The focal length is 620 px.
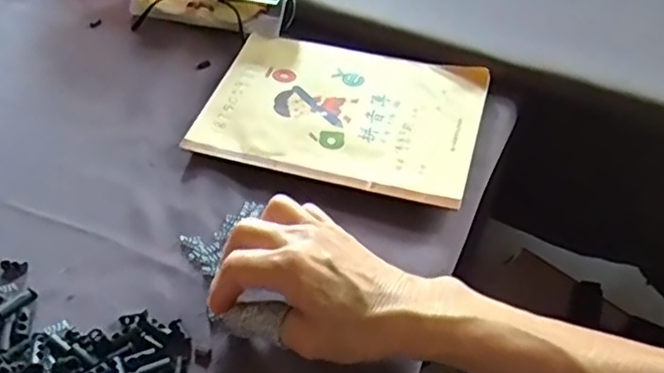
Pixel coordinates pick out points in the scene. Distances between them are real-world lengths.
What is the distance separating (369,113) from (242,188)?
0.12 m

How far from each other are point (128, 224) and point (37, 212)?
2.61 inches

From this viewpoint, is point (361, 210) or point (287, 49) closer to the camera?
point (361, 210)

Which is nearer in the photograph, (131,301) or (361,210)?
(131,301)

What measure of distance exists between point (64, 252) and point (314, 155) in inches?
7.22

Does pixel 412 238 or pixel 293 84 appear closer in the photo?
pixel 412 238

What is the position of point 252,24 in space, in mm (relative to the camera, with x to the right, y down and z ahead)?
(-73, -149, 568)

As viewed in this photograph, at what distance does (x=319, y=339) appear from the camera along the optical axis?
1.085ft

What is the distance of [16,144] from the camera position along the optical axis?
0.48 metres

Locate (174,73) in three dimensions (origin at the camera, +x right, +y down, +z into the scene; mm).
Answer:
(-136, -98, 538)

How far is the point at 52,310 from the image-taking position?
0.39 meters

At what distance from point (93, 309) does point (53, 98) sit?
0.718 ft

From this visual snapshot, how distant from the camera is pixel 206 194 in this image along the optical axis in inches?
17.58

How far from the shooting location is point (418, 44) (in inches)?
20.89

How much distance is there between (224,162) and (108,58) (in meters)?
0.18

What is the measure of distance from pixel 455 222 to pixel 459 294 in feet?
0.30

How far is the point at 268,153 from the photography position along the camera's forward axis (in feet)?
1.51

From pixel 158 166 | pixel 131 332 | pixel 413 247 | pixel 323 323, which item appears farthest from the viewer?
pixel 158 166

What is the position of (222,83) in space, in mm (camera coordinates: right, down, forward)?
(-90, -85, 512)

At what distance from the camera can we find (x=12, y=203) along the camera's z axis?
442 mm

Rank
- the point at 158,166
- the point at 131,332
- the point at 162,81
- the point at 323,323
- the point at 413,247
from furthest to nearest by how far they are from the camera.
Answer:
the point at 162,81, the point at 158,166, the point at 413,247, the point at 131,332, the point at 323,323

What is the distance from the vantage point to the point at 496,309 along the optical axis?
0.34m

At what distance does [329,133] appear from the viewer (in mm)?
471
